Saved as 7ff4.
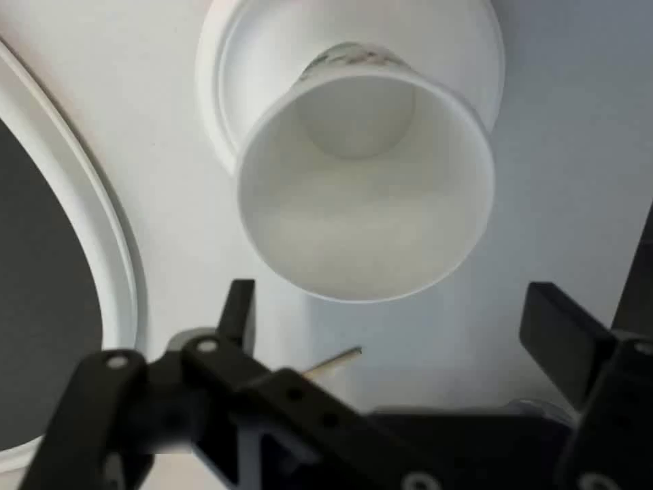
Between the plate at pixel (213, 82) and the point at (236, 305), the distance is 155 mm.
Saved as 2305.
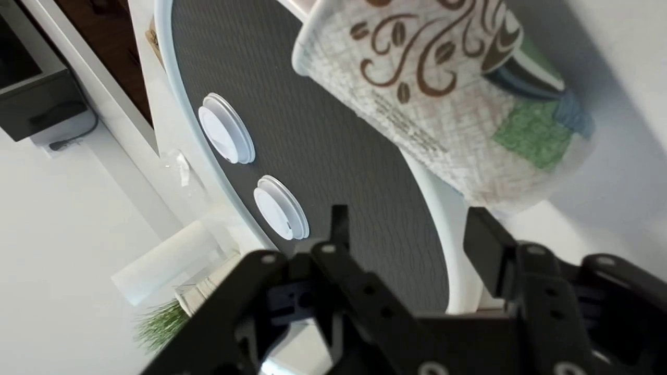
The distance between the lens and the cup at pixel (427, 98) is 146 mm.
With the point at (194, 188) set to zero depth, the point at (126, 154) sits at 731 mm.
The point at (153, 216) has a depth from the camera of 1668 mm.
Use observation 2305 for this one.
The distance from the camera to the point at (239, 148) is 435 mm.
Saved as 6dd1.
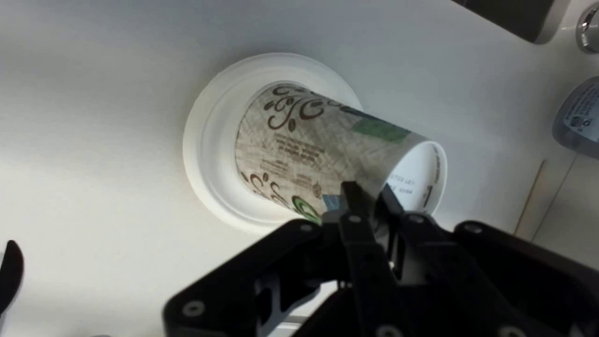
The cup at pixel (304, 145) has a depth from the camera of 185 mm.
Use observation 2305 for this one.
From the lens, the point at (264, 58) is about 312 mm away.
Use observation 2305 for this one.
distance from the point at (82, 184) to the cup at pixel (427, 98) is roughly 1864 mm
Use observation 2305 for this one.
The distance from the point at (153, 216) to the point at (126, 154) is 302 mm.
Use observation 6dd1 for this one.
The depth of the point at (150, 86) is 258 mm.
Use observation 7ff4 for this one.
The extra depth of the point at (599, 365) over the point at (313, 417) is 41 mm.
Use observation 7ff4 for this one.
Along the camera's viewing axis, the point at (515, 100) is 266 mm out.
